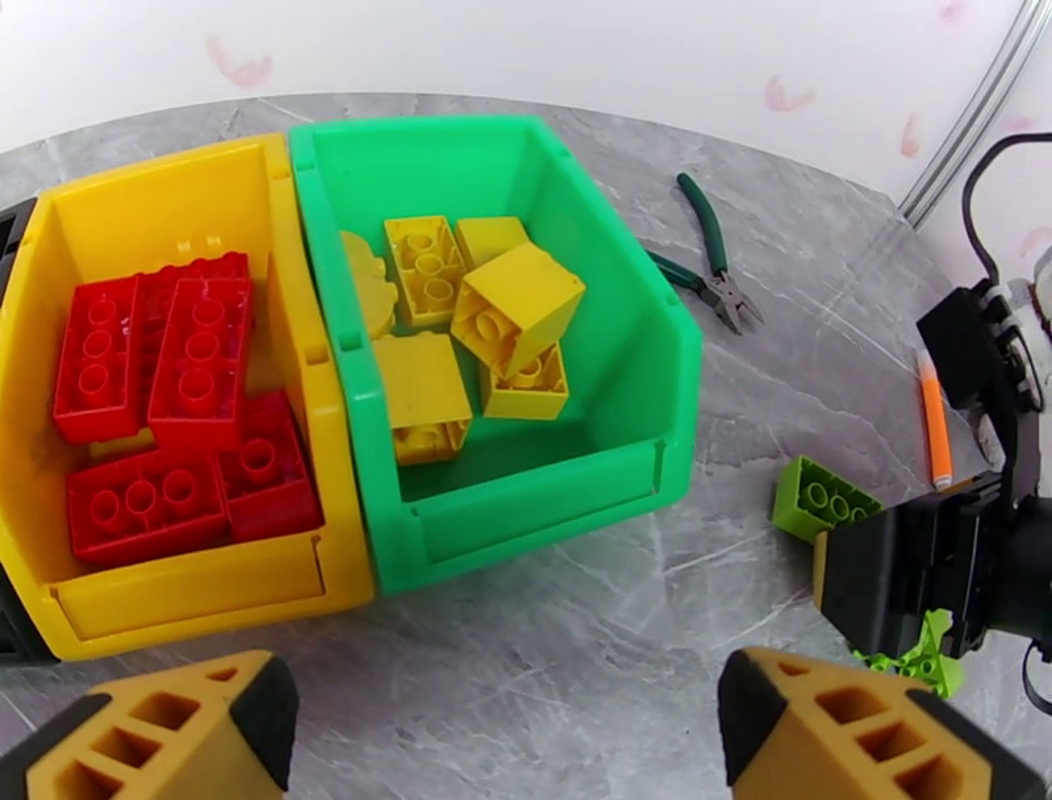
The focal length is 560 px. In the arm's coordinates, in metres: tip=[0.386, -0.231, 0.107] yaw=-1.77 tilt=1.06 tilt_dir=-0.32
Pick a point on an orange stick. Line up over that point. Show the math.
Orange stick: pixel (934, 428)
Spot straight below the gripper: (451, 703)
Offset right in the image: about 0.331 m
Offset up in the image: about 0.148 m
Image right, in the arm's axes = (cos(yaw), sin(yaw)) = (cos(-1.77), sin(-1.77)) = (-0.198, -0.980)
Image up, in the arm's axes = (-sin(yaw), cos(yaw)) = (0.980, -0.198)
Move = offset right * image right + offset up * image up = 0.331 * (-0.198, -0.980) + 0.148 * (0.980, -0.198) = (0.080, -0.354) m
Target = tip + move = (0.386, -0.231) + (0.080, -0.354) = (0.466, -0.585) m
Distance to move = sqrt(0.080^2 + (-0.354)^2) = 0.363 m
Already lined up (within 0.02 m)? 0.363 >= 0.02, so no
